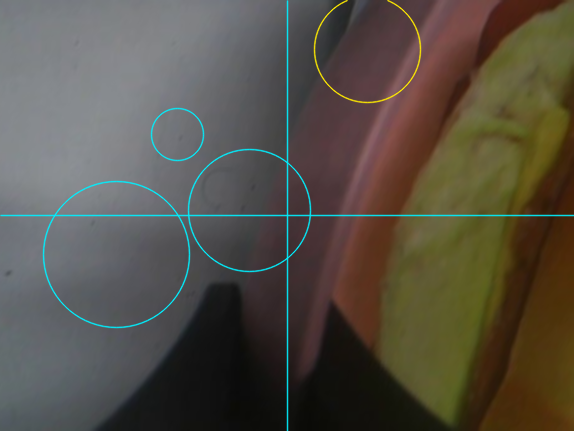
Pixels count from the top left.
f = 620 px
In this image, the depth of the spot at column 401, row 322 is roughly 0.130 meters.
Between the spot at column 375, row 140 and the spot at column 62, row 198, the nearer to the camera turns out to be the spot at column 375, row 140.
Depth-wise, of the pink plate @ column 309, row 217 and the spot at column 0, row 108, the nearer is the pink plate @ column 309, row 217.
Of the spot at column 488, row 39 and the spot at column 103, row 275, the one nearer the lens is the spot at column 488, row 39.
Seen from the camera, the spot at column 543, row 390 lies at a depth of 0.122 meters.
